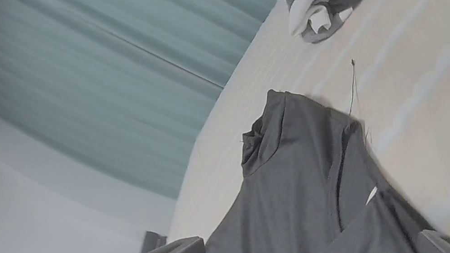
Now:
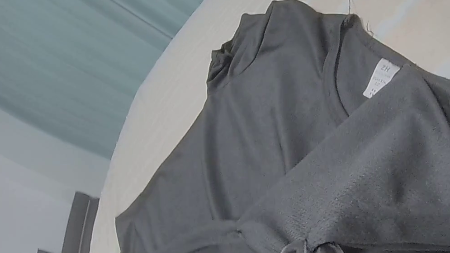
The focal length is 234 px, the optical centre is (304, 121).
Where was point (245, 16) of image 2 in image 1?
[270, 93]
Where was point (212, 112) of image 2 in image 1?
[246, 196]
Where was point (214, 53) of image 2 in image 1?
[245, 136]
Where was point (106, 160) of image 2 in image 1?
[171, 204]
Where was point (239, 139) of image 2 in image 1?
[266, 233]
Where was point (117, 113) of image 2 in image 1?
[178, 157]
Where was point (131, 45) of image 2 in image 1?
[184, 97]
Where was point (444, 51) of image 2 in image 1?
[436, 188]
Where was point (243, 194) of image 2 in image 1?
out of view
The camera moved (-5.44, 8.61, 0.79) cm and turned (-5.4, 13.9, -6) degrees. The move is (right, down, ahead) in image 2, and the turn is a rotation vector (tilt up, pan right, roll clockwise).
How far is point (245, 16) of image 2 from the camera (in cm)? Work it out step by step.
Match in image 1: (270, 93)
Lens distortion: too large to triangulate
Estimated depth ≈ 40.4 cm
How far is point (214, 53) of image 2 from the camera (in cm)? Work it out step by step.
Match in image 1: (245, 136)
Lens distortion: too large to triangulate
Estimated depth ≈ 36.8 cm
